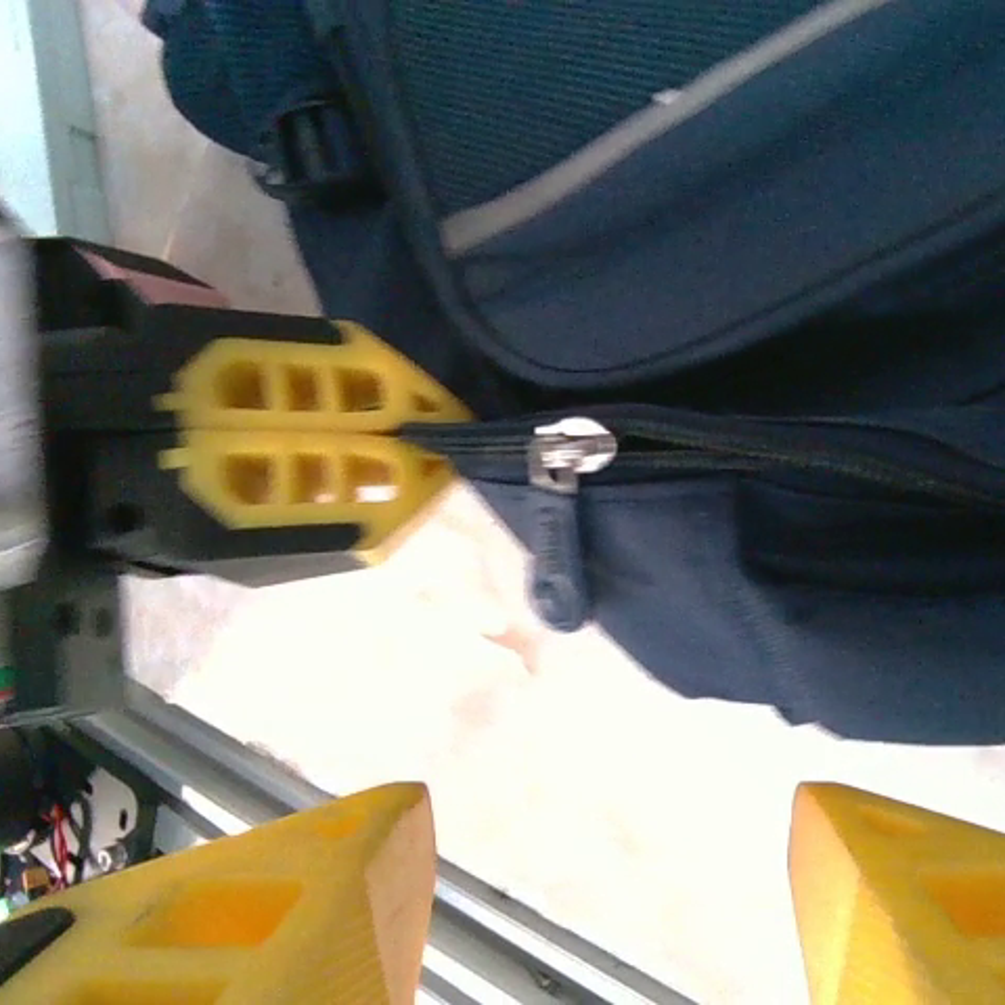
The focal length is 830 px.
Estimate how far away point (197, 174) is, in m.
0.366
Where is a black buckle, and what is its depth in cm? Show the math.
Location: (310, 158)
Endpoints: (289, 110), (326, 203)
Apparent size = √((326 - 289)² + (203 - 110)²) = 100 px
True size ≈ 2.7 cm
Depth = focal length · true size / apparent size = 830 · 2.7 / 100 = 22.4 cm
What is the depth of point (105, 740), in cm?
40.6
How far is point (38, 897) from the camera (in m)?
0.434
